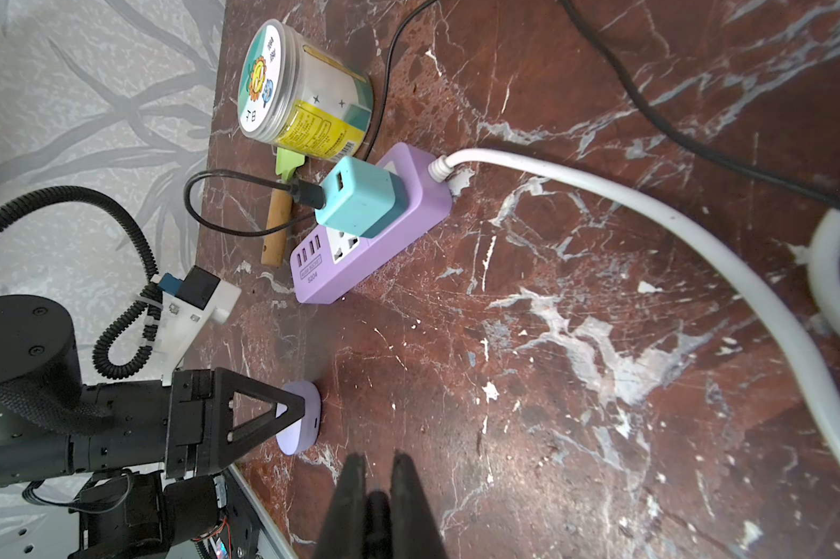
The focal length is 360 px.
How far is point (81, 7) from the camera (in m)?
0.555
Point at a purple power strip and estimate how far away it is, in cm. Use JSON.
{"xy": [324, 280], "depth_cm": 29.3}
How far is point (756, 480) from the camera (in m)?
0.133
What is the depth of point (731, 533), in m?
0.137
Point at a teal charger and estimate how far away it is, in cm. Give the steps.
Position in the image: (367, 198)
Opposite edges: (321, 186), (401, 213)
Apparent span = √((401 − 321)² + (213 − 186)²) = 84 px
Physical span ≈ 5.2 cm
Distance = focal length × physical span ÷ apparent span = 360 × 5.2 ÷ 84 = 22.3 cm
